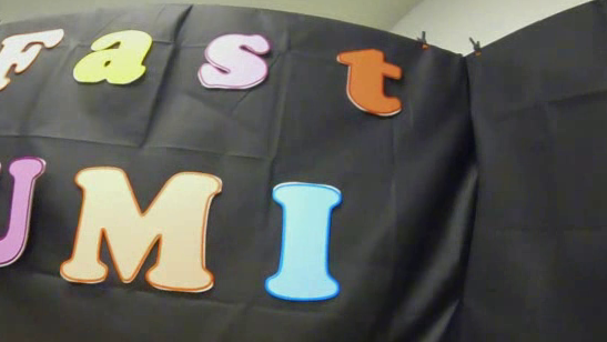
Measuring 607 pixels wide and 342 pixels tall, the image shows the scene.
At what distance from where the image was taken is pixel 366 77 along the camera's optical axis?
101.9 cm

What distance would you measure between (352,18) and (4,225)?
225.1 centimetres

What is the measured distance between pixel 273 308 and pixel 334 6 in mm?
2078

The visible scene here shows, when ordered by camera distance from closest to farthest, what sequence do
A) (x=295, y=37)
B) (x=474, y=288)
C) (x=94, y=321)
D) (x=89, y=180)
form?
1. (x=94, y=321)
2. (x=89, y=180)
3. (x=474, y=288)
4. (x=295, y=37)

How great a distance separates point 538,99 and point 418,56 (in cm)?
44.2

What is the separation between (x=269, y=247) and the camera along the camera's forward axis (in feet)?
2.544

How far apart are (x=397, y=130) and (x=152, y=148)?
0.645m

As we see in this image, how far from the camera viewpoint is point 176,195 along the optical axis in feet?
2.532

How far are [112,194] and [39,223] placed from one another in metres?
0.208

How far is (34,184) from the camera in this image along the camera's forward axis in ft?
2.293

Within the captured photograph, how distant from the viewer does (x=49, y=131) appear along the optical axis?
76.0 centimetres

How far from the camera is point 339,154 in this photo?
2.954ft

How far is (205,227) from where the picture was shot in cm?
76.1

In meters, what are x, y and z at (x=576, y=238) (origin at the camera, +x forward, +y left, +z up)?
(0.603, -0.608, -0.111)

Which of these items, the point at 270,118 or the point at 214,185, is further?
the point at 270,118

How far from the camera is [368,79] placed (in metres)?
1.018

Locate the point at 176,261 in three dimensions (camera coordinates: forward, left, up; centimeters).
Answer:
(71.7, 27.9, -21.7)

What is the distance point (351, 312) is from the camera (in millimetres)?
745

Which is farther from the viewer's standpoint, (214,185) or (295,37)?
(295,37)

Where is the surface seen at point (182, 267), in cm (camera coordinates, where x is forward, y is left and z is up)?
(71.6, 26.7, -23.1)

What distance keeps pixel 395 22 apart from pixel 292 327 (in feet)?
7.216

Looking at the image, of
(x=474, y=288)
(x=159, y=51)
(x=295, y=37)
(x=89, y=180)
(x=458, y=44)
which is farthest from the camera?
(x=458, y=44)

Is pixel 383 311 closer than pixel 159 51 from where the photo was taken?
Yes
